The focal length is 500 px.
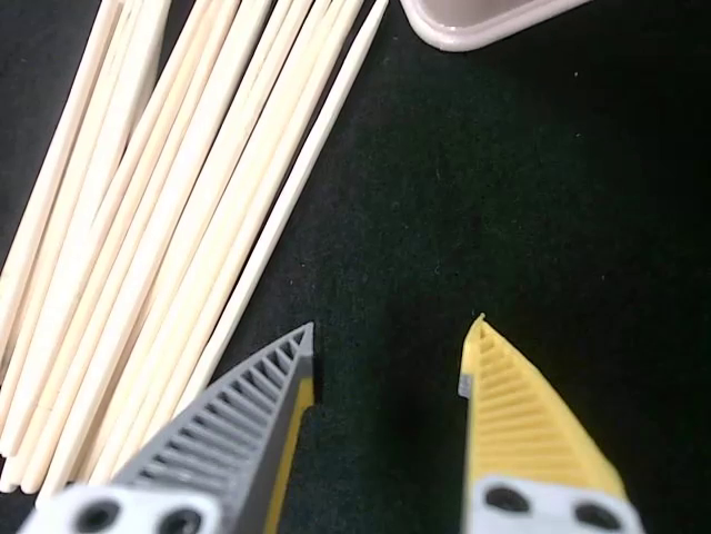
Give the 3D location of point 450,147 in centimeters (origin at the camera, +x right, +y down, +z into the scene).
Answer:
(3.4, -3.6, 16.0)

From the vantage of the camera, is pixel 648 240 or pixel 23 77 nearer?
pixel 648 240

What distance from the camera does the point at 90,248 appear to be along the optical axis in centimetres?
17.7

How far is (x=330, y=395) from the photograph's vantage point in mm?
150

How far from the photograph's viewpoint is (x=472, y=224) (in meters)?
0.152

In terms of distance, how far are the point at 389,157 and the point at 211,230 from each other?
0.064 meters

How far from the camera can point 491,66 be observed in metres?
0.163

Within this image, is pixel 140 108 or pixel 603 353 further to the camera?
pixel 140 108

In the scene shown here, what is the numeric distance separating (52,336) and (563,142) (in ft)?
0.580

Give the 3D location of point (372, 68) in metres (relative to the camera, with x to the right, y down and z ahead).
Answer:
(0.010, -0.065, 0.172)

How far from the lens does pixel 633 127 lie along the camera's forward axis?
0.488ft

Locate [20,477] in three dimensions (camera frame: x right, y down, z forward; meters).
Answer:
(-0.103, 0.070, 0.161)

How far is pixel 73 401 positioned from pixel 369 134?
130 mm

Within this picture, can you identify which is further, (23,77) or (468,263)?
(23,77)

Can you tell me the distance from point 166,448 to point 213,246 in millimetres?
88

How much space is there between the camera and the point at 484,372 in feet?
0.369

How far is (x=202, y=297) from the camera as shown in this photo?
0.164m

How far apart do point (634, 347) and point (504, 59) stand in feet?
0.313

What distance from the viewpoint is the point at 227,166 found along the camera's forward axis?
173 mm

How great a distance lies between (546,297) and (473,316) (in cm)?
2.1

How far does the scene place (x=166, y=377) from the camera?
0.526 feet
